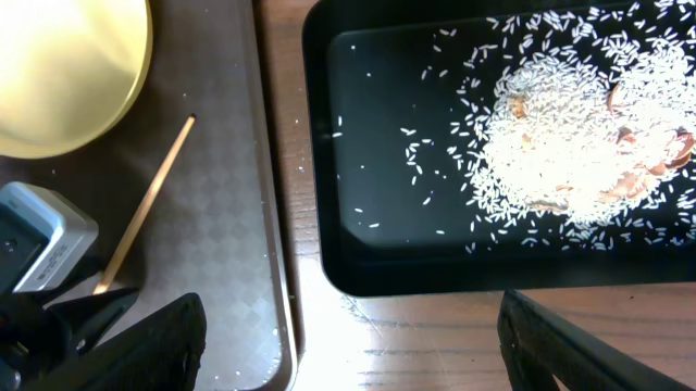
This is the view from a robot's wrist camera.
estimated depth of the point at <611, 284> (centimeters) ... 23
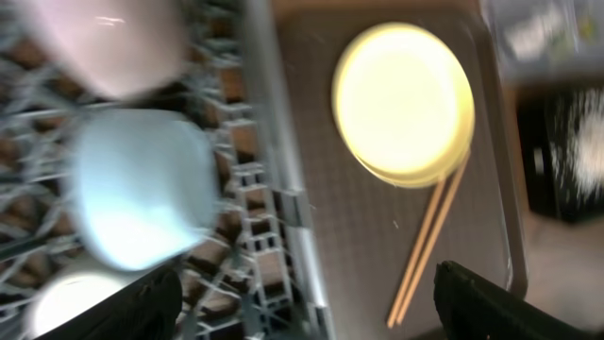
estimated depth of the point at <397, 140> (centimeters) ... 37
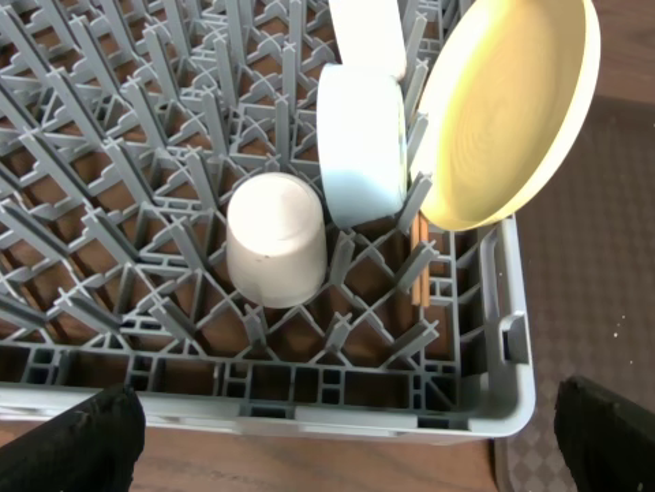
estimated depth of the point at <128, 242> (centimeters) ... 32
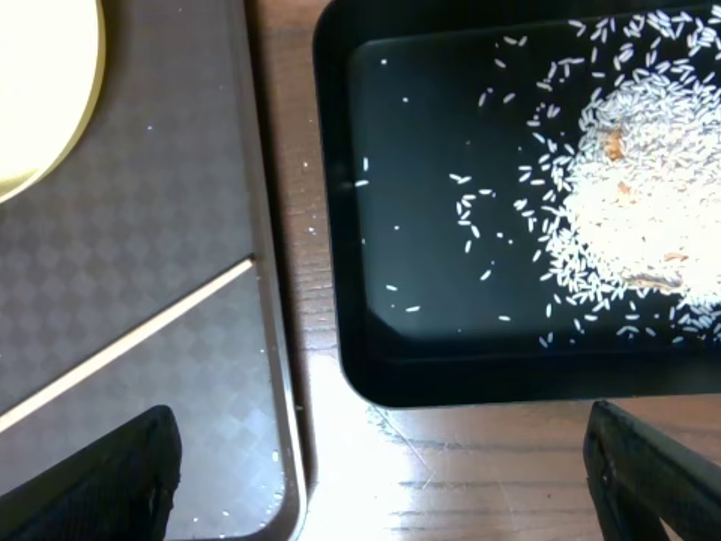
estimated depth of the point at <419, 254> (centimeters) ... 25
